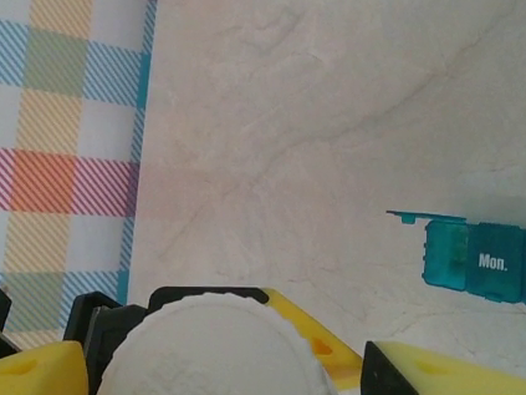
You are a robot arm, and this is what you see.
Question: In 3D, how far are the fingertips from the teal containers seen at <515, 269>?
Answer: roughly 21.6 centimetres

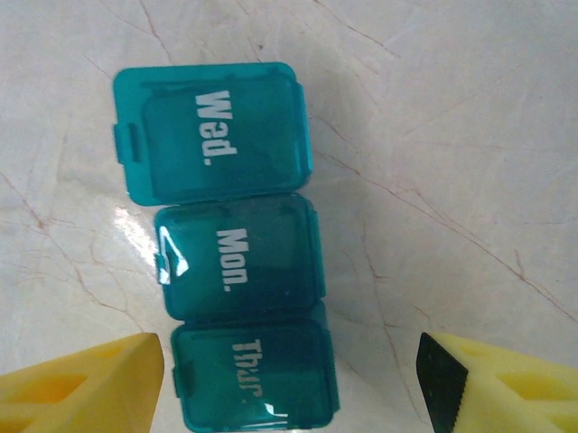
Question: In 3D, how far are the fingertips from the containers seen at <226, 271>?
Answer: roughly 2.8 centimetres

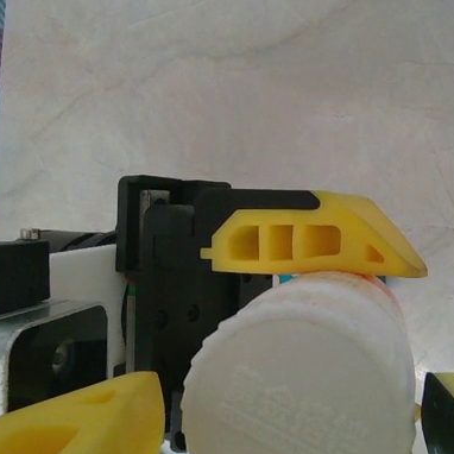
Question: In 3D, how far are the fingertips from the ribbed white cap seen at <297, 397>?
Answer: roughly 1.3 centimetres

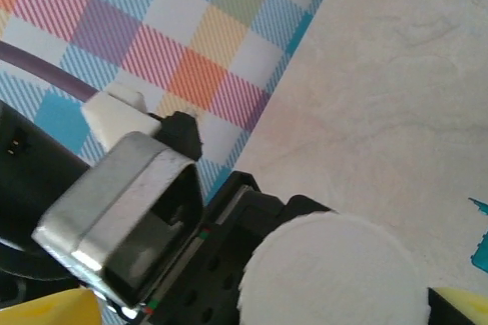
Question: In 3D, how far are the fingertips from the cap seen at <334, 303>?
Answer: roughly 2.0 centimetres

